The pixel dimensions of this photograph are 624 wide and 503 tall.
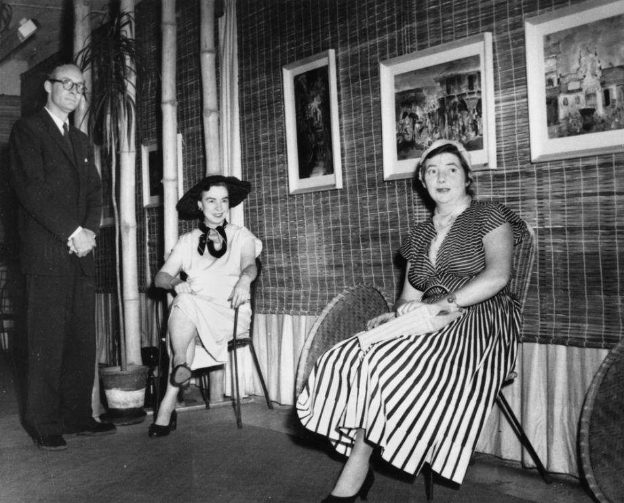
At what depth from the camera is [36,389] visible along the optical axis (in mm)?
3238

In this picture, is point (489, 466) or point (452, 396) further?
point (489, 466)

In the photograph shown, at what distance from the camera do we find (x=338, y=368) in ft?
7.50

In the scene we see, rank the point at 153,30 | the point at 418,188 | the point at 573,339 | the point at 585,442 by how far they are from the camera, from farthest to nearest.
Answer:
the point at 153,30 > the point at 418,188 > the point at 573,339 > the point at 585,442

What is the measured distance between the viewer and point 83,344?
3.48 m

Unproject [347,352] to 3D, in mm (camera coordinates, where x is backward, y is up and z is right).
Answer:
(-2322, -356, 126)

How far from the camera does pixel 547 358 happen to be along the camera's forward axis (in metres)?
2.70

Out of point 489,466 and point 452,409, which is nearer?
point 452,409

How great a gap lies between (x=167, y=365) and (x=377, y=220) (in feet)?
5.28

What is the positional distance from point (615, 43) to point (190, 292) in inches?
88.4

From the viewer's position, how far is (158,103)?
4.91 metres

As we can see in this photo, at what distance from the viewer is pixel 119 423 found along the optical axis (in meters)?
3.68

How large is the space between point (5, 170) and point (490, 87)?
15.1 feet

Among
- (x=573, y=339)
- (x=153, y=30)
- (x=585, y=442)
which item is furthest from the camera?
(x=153, y=30)

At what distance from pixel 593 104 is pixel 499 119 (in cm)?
41

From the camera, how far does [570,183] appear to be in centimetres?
257

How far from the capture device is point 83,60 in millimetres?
3877

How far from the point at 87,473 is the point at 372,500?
125 centimetres

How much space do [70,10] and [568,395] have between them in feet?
16.9

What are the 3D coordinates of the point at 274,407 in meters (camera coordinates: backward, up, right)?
(-3.97, -0.95, -0.23)

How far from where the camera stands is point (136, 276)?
4000 mm

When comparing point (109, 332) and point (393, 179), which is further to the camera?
point (109, 332)

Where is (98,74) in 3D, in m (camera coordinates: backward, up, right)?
(-3.90, 1.05, -1.27)
